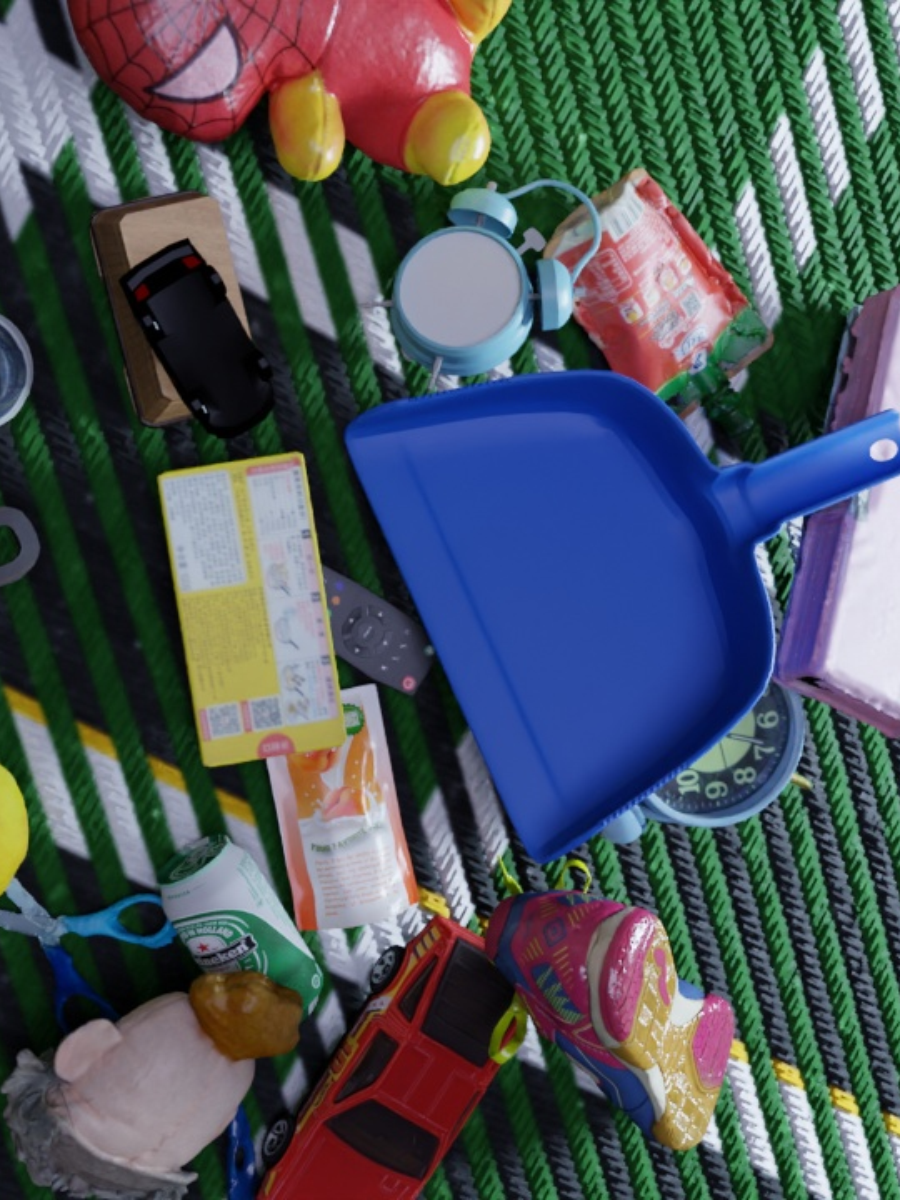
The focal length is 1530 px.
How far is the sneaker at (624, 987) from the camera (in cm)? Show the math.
Edge pixels: (501, 864), (723, 1082)
True span across the view: about 16.4 cm
Span in the image = sqrt((723 - 501)^2 + (1082 - 864)^2) = 311 px
Distance from the camera = focal length * true span / span in the image = 1530 * 16.4 / 311 = 80.7 cm
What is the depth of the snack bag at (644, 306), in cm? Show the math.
Edge pixels: (577, 208), (717, 388)
True span across the view: about 12.2 cm
Span in the image = sqrt((717 - 577)^2 + (388 - 208)^2) = 228 px
Distance from the camera = focal length * true span / span in the image = 1530 * 12.2 / 228 = 81.9 cm
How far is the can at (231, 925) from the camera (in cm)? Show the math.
Edge pixels: (201, 838), (306, 1016)
True span across the view: about 10.7 cm
Span in the image = sqrt((306 - 201)^2 + (1016 - 838)^2) = 207 px
Distance from the camera = focal length * true span / span in the image = 1530 * 10.7 / 207 = 79.1 cm
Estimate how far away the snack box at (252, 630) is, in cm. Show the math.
Edge pixels: (230, 461), (276, 756)
True span across the view: about 15.2 cm
Span in the image = sqrt((276 - 230)^2 + (756 - 461)^2) = 299 px
Distance from the camera = focal length * true span / span in the image = 1530 * 15.2 / 299 = 77.8 cm
